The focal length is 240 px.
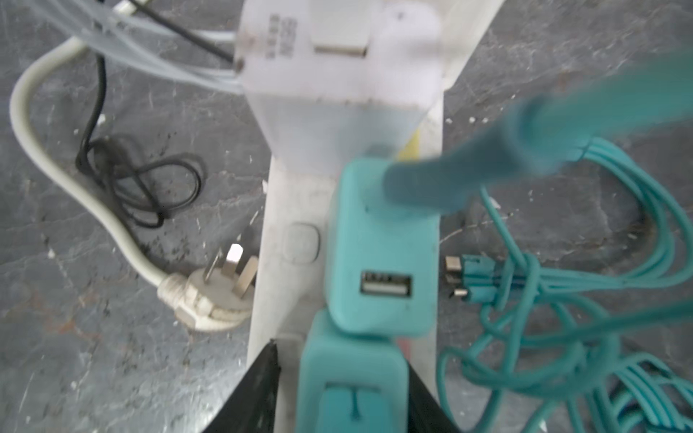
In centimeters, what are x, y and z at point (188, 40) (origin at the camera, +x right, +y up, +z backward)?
(-8.8, 10.0, -14.7)

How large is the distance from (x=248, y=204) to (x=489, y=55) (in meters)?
0.163

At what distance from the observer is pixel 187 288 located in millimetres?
125

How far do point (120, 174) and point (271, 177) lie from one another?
0.103m

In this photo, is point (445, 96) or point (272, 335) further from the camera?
point (445, 96)

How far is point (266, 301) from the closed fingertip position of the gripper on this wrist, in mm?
33

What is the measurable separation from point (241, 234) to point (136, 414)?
10.0 centimetres

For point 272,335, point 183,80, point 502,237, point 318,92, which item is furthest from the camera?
point 183,80

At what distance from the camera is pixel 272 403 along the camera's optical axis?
0.087 meters

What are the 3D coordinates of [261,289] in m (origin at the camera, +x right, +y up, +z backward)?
(-0.029, -0.027, -0.097)

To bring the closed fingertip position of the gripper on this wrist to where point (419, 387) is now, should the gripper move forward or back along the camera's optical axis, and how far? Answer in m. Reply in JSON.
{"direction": "back", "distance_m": 0.026}

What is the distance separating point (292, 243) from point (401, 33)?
0.075 metres

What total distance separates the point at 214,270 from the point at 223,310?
0.021 m

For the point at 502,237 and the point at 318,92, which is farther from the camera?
the point at 502,237

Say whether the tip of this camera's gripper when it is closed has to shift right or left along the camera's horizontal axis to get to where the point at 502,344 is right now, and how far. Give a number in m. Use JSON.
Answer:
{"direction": "right", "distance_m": 0.086}

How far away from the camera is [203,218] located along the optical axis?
13.5 centimetres

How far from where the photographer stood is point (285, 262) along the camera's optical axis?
0.326ft

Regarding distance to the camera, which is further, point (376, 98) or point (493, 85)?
point (493, 85)

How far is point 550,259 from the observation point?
0.422 feet

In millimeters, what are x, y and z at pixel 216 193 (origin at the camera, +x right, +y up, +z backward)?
(-66, 12, -137)

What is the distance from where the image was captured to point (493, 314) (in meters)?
0.124

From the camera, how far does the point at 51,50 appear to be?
151 mm

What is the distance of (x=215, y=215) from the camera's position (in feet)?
0.444

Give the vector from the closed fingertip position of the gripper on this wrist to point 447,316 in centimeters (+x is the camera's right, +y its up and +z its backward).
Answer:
(5.9, 0.2, -3.1)

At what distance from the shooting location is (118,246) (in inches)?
5.29

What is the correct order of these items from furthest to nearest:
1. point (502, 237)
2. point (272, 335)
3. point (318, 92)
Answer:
point (502, 237), point (272, 335), point (318, 92)

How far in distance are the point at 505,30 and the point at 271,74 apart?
0.533ft
